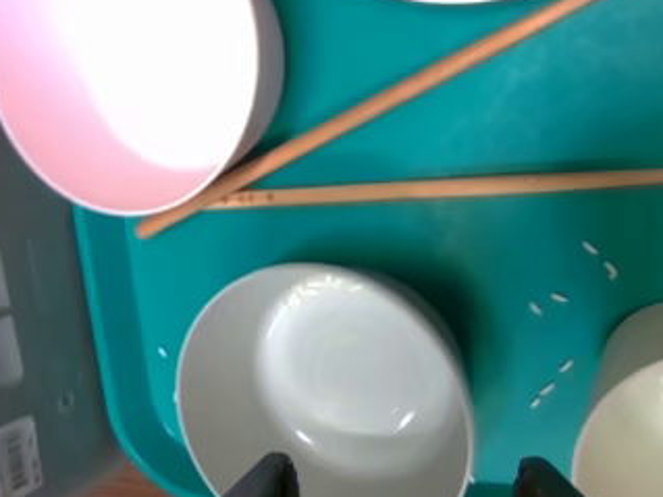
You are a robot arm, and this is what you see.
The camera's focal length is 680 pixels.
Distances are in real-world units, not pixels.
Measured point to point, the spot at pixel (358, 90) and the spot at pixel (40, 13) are 5.1 inches apart.
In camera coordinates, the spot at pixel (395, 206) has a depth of 10.8 inches.
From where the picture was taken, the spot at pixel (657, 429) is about 9.4 inches away.
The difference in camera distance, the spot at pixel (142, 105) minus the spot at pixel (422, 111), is 1.6 inches.
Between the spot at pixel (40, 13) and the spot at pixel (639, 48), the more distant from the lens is the spot at pixel (40, 13).
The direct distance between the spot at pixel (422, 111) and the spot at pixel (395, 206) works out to 1.6 inches.
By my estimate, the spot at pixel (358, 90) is 10.6 inches from the camera.
